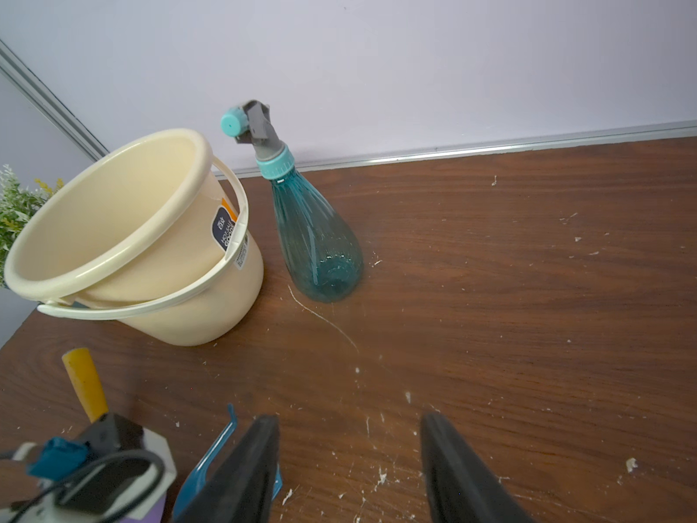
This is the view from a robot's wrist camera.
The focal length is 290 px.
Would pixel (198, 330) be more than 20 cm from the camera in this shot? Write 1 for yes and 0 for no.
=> 1
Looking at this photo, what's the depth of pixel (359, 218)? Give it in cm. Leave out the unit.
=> 46.3
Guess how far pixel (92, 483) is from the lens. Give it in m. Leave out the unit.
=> 0.133
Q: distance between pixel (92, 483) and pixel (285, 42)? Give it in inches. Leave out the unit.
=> 19.0
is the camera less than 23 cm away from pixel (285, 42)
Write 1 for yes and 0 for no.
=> 0
